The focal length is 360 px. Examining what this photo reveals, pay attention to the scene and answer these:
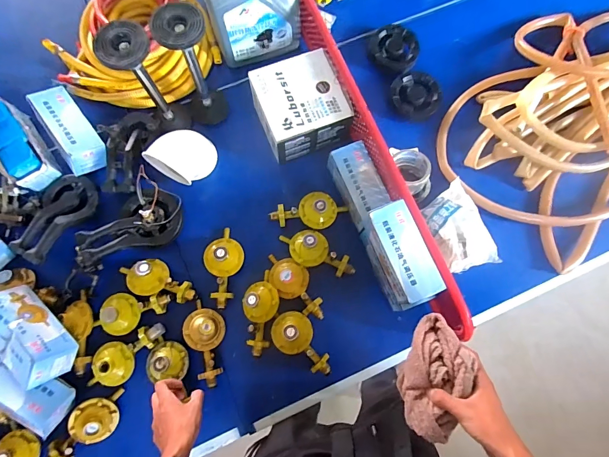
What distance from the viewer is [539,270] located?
81.1cm

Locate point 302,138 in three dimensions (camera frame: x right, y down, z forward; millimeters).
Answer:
(-4, -197, 782)

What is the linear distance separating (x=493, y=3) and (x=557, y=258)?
2.483 feet

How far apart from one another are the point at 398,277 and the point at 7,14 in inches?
49.79

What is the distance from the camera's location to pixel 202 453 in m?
0.705

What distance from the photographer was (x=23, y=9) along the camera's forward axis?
1.000 m

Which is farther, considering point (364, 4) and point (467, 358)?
point (364, 4)

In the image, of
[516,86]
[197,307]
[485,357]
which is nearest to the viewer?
[197,307]

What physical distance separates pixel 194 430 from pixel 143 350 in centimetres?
24.5

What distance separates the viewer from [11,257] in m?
0.746

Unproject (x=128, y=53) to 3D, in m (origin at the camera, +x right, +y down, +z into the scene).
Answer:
(-0.302, -0.301, 0.614)

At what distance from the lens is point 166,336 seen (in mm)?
741

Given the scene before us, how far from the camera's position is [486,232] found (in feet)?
2.558

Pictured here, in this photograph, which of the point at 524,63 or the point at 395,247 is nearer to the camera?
the point at 395,247

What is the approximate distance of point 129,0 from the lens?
33.81 inches

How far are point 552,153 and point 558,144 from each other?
39 millimetres

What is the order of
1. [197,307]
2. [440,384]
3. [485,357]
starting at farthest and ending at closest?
[485,357] → [197,307] → [440,384]

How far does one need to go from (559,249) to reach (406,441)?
57.9 cm

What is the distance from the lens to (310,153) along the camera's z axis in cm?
85.3

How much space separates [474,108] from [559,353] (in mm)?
1267

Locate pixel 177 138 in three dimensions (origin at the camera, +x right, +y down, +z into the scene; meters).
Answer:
(-0.285, -0.201, 0.801)

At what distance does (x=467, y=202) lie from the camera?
776 millimetres

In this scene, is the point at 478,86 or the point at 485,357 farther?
the point at 485,357
